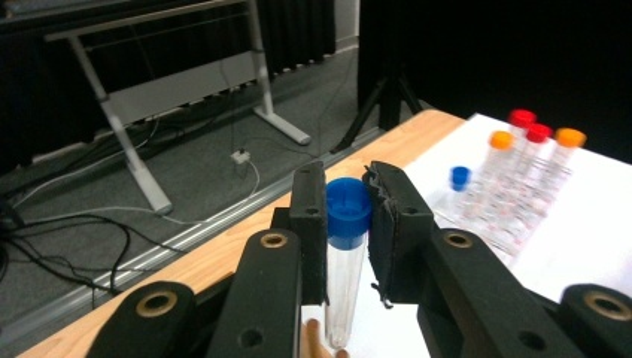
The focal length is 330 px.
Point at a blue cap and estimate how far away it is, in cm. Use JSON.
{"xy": [348, 196], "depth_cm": 9.5}
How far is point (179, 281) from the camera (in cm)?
37.8
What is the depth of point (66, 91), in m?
1.64
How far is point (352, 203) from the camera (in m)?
0.09
